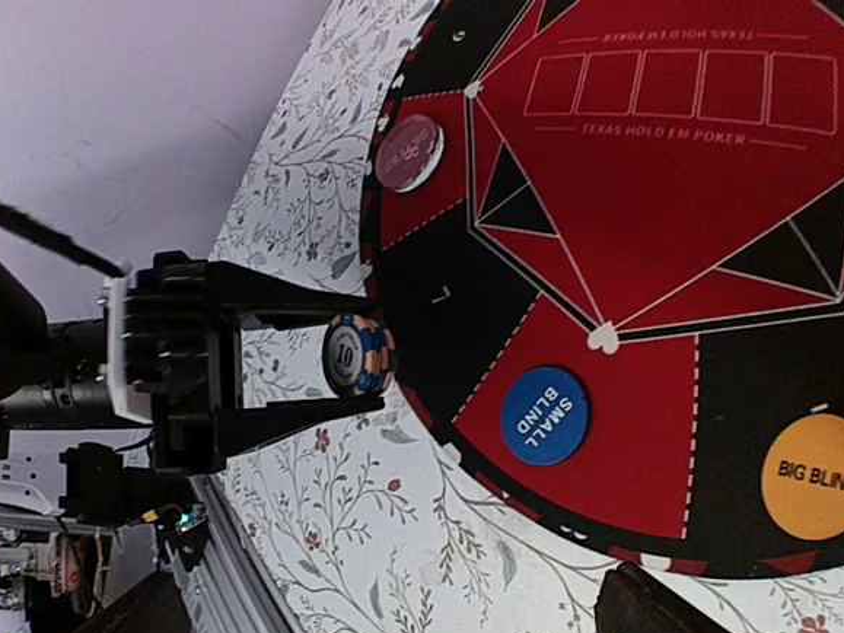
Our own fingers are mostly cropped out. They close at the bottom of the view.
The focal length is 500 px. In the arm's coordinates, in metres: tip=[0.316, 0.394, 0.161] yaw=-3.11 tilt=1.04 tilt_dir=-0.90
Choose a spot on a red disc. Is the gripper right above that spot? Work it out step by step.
Red disc: at (410, 149)
Spot straight below the gripper: (630, 535)
Gap right in the picture ≈ -0.108 m
Gap up in the picture ≈ 0.263 m
Picture right, in the arm's axes = (cos(yaw), sin(yaw)) = (cos(-3.11), sin(-3.11)) = (-1.000, -0.032)
Picture up, in the arm's axes = (-sin(yaw), cos(yaw)) = (0.032, -1.000)
Move = gap right × picture right + gap up × picture up = -0.108 × (-1.000, -0.032) + 0.263 × (0.032, -1.000) = (0.116, -0.260) m
Goal = tip + move = (0.316, 0.394) + (0.116, -0.260) = (0.432, 0.134) m
Distance to move = √(0.116² + (-0.260)²) = 0.285 m
Lined up (within 0.02 m)? 0.285 ≥ 0.02, so no
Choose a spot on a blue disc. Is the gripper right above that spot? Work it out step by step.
Blue disc: at (547, 412)
Spot straight below the gripper: (630, 535)
Gap right in the picture ≈ -0.035 m
Gap up in the picture ≈ 0.062 m
Picture right, in the arm's axes = (cos(yaw), sin(yaw)) = (cos(-3.11), sin(-3.11)) = (-1.000, -0.032)
Picture up, in the arm's axes = (-sin(yaw), cos(yaw)) = (0.032, -1.000)
Move = gap right × picture right + gap up × picture up = -0.035 × (-1.000, -0.032) + 0.062 × (0.032, -1.000) = (0.037, -0.061) m
Goal = tip + move = (0.316, 0.394) + (0.037, -0.061) = (0.353, 0.333) m
Distance to move = √(0.037² + (-0.061)²) = 0.071 m
Lined up (within 0.02 m)? 0.071 ≥ 0.02, so no
